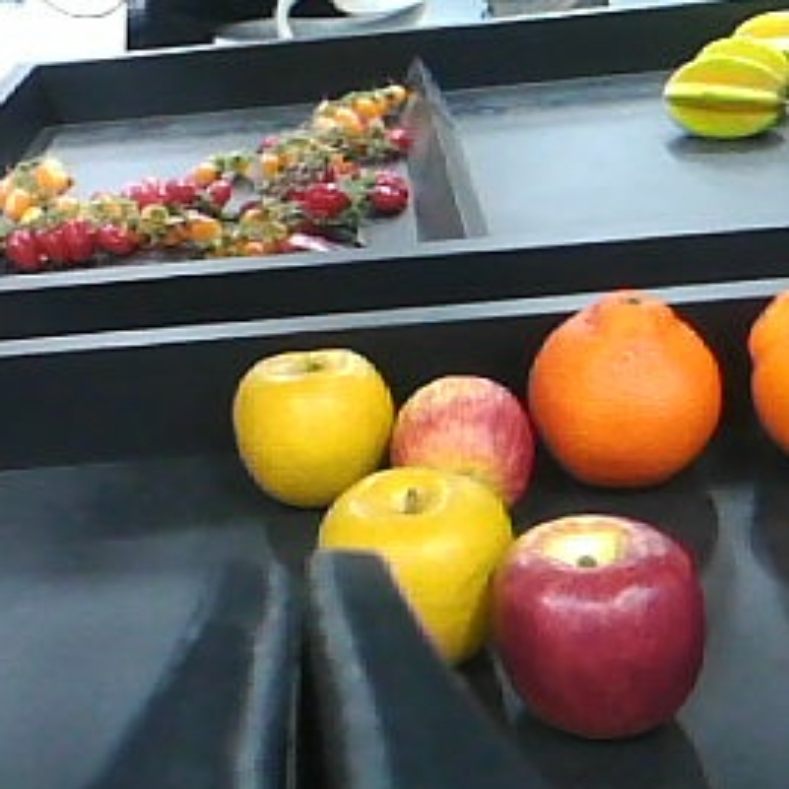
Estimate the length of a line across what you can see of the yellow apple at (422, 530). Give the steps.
Real span ~ 7.1 cm
Edges: (366, 479), (489, 590)
Span in the image = sqrt((489 - 366)**2 + (590 - 479)**2) = 166 px
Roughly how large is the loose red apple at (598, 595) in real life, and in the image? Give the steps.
Real span ~ 8.2 cm
Edges: (598, 515), (598, 737)
Span in the image = 737 - 515 = 222 px
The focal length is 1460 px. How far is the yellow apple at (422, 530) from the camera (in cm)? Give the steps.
Distance from the camera = focal length * real span / span in the image = 1460 * 7.1 / 166 = 62.4 cm
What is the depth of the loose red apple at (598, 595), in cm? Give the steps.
Distance from the camera = focal length * real span / span in the image = 1460 * 8.2 / 222 = 53.9 cm
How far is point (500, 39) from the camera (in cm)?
155.7
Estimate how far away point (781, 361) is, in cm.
71.5
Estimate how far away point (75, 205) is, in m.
1.23
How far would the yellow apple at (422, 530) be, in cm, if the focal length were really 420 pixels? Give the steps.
Distance from the camera = focal length * real span / span in the image = 420 * 7.1 / 166 = 18.0 cm
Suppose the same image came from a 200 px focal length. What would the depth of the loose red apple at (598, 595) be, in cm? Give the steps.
Distance from the camera = focal length * real span / span in the image = 200 * 8.2 / 222 = 7.4 cm
